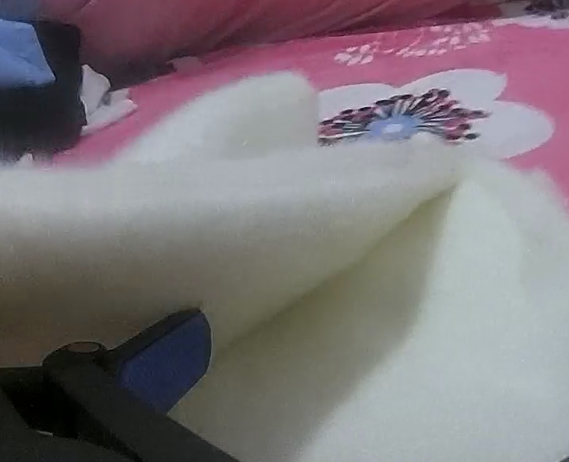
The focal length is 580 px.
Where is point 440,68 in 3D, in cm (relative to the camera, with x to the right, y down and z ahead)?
(14.4, -15.2, 52.2)

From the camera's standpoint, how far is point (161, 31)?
66.0 centimetres

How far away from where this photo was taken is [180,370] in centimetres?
11.3

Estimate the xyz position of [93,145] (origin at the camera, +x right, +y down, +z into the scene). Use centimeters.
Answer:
(-18.1, -7.5, 52.8)

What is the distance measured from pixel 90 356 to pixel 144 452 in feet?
0.097

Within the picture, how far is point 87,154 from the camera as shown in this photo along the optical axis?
1.690 ft

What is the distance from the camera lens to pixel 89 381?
83mm

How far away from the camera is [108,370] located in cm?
9.1

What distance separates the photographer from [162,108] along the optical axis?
58.0 cm

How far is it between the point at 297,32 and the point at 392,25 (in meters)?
0.115

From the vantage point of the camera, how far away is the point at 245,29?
0.677 meters

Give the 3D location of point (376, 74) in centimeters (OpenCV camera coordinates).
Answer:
(8.5, -14.7, 53.5)

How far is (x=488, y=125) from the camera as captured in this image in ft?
1.302

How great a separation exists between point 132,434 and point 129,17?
2.133 feet

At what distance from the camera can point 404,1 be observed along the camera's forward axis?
645 millimetres

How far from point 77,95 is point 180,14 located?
15.1 centimetres
